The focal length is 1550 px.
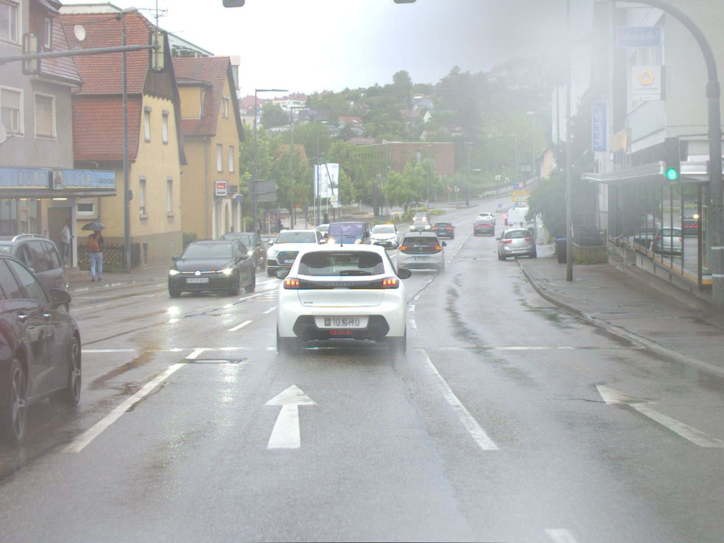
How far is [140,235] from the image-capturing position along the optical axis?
208ft

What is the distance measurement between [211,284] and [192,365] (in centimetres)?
2219

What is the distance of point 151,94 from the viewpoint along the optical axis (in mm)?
63849

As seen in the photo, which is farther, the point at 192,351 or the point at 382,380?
the point at 192,351

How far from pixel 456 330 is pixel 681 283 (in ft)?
50.0

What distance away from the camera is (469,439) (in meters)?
11.5

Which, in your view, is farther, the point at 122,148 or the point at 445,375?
the point at 122,148

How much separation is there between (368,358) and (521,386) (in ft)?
13.6

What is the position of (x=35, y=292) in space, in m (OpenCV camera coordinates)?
(-2.23, 0.15, 10.62)

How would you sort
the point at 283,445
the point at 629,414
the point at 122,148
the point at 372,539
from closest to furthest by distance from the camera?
1. the point at 372,539
2. the point at 283,445
3. the point at 629,414
4. the point at 122,148

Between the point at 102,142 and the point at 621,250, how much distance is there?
22.1 meters

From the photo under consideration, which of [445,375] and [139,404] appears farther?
[445,375]

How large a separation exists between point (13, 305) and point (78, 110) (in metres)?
44.6

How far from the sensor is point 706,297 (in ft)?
106

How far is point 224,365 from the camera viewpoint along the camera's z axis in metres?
18.2

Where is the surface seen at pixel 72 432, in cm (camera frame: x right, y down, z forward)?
(-213, 118, 1141)

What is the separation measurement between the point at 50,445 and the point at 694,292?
24.7 metres

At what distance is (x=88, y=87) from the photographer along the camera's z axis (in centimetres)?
6415

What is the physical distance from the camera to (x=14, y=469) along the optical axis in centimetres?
1039

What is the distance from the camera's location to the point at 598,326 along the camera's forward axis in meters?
25.8

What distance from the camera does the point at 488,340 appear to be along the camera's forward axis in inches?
884

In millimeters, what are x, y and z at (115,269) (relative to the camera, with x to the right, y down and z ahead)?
(-8059, -48, 50745)

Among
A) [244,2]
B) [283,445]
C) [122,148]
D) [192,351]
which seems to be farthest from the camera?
[122,148]
